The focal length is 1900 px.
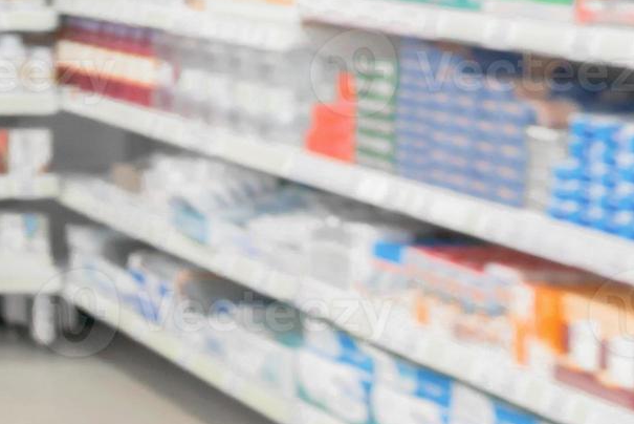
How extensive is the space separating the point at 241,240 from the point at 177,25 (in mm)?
683

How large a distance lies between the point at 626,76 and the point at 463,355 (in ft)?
2.47

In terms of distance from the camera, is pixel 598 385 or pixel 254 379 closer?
pixel 598 385

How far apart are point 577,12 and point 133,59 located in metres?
2.42

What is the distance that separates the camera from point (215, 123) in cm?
553

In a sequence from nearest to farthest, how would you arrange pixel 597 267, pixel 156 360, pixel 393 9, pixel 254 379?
pixel 597 267, pixel 393 9, pixel 254 379, pixel 156 360

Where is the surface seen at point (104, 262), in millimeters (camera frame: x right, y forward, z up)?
(-712, 6344, -172)

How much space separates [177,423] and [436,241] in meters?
1.38

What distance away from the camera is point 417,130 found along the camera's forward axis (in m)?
4.48

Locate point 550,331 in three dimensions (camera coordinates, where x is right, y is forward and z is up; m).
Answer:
(0.48, 4.03, -0.25)

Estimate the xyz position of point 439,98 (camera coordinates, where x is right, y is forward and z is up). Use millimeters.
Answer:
(280, 4382, 261)

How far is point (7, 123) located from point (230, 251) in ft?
6.79

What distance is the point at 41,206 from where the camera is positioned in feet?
23.6

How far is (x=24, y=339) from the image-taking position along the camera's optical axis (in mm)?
6767

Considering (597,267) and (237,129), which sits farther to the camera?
(237,129)

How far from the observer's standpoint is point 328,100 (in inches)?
194

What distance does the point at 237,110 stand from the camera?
536cm

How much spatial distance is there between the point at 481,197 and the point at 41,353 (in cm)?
274

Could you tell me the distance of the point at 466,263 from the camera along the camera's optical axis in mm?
4393

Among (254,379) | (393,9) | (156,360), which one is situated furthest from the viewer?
(156,360)

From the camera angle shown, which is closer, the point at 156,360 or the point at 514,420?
the point at 514,420

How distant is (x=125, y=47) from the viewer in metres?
6.10

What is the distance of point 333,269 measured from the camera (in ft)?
16.2
